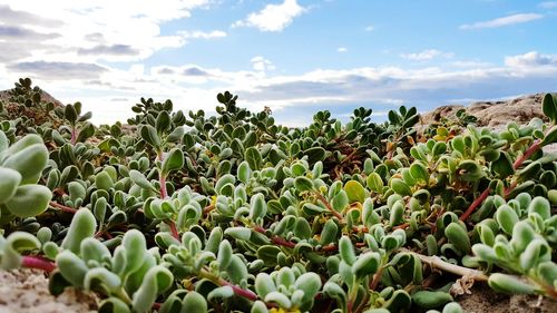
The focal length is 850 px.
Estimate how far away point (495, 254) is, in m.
0.44
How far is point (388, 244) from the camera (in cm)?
46.6
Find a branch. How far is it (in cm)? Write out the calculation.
Position in the image: (450, 266)
Opposite edges: (401, 250), (487, 279)
Size in pixels = √((487 − 401)² + (279 − 250)²) = 91 px
True size ≈ 5.3 cm
Depth = focal length × true size / size in pixels = 850 × 5.3 / 91 = 49.5 cm
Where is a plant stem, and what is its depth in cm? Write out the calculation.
Position in the image: (165, 196)
Opposite edges: (157, 152), (176, 238)
Size in pixels = √((176 − 157)² + (238 − 152)²) = 88 px
True size ≈ 6.0 cm
Depth = focal length × true size / size in pixels = 850 × 6.0 / 88 = 58.0 cm
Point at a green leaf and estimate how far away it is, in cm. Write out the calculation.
Position in the image: (29, 201)
Opposite edges: (7, 207), (51, 193)
Size in pixels = √((51 − 7)² + (207 − 193)²) = 46 px
True size ≈ 2.3 cm
Depth = focal length × true size / size in pixels = 850 × 2.3 / 46 = 42.5 cm
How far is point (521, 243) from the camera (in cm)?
43.1
